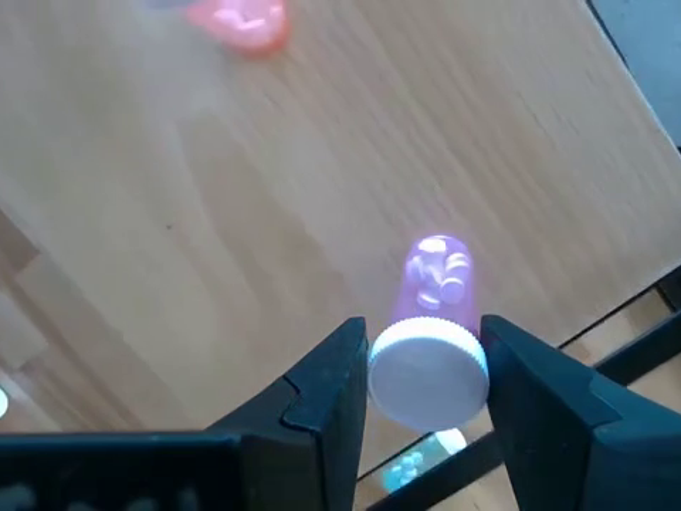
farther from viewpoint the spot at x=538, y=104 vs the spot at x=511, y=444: the spot at x=538, y=104
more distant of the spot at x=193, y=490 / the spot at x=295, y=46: the spot at x=295, y=46
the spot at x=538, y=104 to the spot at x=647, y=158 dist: 41 millimetres
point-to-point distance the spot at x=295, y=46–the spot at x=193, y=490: 142 millimetres
